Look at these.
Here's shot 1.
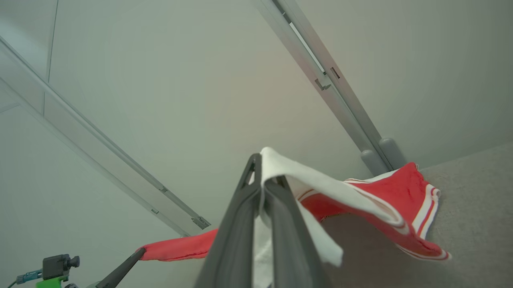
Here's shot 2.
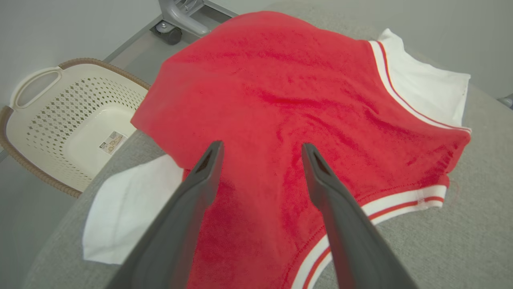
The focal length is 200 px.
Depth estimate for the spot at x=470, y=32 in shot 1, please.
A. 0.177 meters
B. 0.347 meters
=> B.
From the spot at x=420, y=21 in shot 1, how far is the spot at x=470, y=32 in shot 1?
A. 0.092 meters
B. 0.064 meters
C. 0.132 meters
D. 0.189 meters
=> A.
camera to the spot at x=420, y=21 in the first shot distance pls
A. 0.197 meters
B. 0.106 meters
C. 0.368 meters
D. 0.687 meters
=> C.
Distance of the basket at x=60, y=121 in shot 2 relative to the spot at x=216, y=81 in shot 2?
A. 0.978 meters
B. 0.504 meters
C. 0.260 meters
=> B.
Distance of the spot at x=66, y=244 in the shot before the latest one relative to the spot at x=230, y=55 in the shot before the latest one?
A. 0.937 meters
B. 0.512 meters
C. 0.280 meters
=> A.
